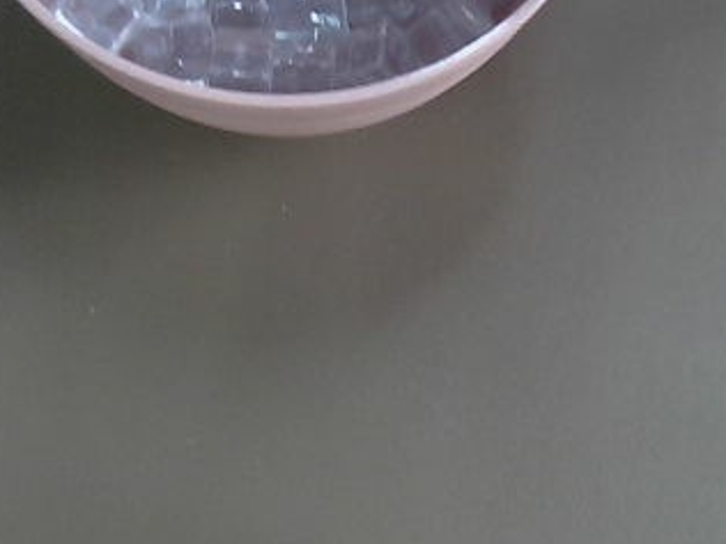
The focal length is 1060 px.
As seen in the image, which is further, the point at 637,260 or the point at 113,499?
the point at 637,260

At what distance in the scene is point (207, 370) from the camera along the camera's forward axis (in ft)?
1.17

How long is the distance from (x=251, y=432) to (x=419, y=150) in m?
0.12

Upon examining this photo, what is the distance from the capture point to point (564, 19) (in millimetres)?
391

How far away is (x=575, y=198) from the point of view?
374 mm

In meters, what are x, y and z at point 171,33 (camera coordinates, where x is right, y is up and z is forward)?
(-0.061, 0.075, 0.337)

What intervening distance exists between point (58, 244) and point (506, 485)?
0.17 m

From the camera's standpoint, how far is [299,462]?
349 millimetres

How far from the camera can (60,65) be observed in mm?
381

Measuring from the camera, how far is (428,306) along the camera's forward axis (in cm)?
36.3

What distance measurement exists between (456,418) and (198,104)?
13.3 cm

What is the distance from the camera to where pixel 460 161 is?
37.6cm

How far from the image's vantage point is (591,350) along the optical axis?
36.1 centimetres

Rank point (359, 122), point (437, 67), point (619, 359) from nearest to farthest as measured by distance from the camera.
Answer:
1. point (437, 67)
2. point (359, 122)
3. point (619, 359)

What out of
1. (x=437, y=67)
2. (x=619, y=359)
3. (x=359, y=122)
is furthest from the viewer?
(x=619, y=359)

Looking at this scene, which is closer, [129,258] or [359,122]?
[359,122]

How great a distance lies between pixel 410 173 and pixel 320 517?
123mm

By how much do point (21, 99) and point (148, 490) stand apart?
0.15 metres

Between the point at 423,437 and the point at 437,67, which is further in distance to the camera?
the point at 423,437

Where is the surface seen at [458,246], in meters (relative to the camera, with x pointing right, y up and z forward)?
(0.033, 0.009, 0.368)

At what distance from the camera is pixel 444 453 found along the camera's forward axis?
0.35 m

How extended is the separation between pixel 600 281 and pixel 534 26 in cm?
9.7

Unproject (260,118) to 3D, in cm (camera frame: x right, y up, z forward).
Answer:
(-3.0, 4.5, 31.5)
